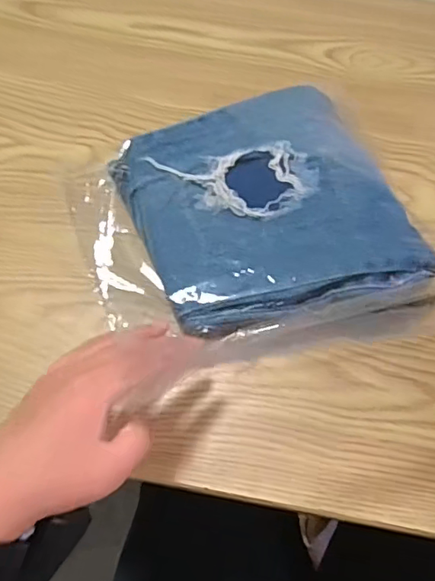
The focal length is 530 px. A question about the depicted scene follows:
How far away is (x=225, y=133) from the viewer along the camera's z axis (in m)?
0.450

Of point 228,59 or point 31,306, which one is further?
point 228,59

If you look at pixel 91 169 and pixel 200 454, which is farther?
pixel 91 169

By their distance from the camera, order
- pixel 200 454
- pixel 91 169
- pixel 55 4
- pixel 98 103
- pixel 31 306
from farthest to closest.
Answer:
pixel 55 4
pixel 98 103
pixel 91 169
pixel 31 306
pixel 200 454

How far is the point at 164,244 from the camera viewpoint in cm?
40.0

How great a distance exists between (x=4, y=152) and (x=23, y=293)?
16.1 centimetres

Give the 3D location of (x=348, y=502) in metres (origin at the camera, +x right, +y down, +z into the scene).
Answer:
(0.091, 0.146, 0.351)

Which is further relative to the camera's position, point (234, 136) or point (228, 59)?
point (228, 59)

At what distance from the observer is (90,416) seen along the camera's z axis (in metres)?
0.289

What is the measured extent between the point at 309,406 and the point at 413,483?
0.297ft

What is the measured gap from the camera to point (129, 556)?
1.825 feet

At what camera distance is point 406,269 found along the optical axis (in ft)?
1.210

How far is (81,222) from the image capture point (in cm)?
47.0

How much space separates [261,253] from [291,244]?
0.023 metres

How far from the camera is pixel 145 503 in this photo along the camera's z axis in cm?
59.1

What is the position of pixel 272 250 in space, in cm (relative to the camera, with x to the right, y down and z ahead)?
(4.0, -2.9, 38.5)

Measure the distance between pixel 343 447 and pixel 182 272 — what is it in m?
0.171

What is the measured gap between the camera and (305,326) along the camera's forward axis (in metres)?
0.385

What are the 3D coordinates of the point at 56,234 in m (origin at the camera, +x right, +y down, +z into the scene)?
(-0.136, -0.047, 0.468)

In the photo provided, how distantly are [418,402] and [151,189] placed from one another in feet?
0.870

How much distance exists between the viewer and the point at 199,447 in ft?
1.233

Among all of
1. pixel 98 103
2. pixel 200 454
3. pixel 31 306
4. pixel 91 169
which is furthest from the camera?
pixel 98 103

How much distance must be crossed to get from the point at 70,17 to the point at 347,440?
0.539 metres
